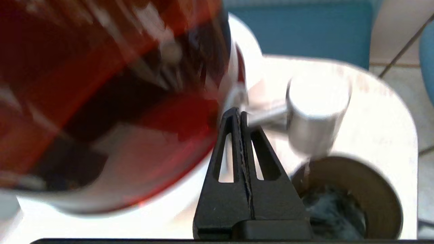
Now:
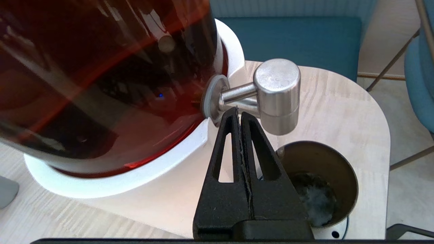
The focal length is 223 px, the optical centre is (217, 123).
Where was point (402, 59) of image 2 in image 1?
[415, 44]
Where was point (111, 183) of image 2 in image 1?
[113, 224]
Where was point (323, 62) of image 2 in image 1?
[332, 52]
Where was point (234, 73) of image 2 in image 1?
[254, 85]
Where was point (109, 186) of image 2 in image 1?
[111, 228]
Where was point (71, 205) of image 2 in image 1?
hidden
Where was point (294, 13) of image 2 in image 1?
[299, 1]
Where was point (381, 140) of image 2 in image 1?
[407, 140]
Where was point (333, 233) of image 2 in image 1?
out of view
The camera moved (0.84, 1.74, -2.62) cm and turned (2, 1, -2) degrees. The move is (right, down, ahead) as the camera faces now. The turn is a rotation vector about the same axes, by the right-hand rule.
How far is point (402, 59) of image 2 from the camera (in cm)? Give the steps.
Same point in image 1: (415, 44)
Lens distortion: small
Corrected for the turn = (415, 44) rotated by (-2, -1, 2) degrees = (408, 60)
Disparity in x = 408 - 402 = 6 px, too small to triangulate
Depth ≈ 108.3 cm
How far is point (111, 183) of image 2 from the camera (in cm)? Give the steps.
Same point in image 1: (113, 224)
Lens distortion: small
Corrected for the turn = (113, 224) rotated by (-2, -1, 2) degrees = (103, 231)
Disparity in y = 231 - 183 = 48 px
Pixels from centre = 231 - 123 = 108 px
Depth = (focal length × move down - pixels from centre × move ahead) / disparity = (223 × 1.74 - 108 × (-2.62)) / 48 = (388.02 - (-282.96)) / 48 = 670.98 / 48 = 14.0 cm
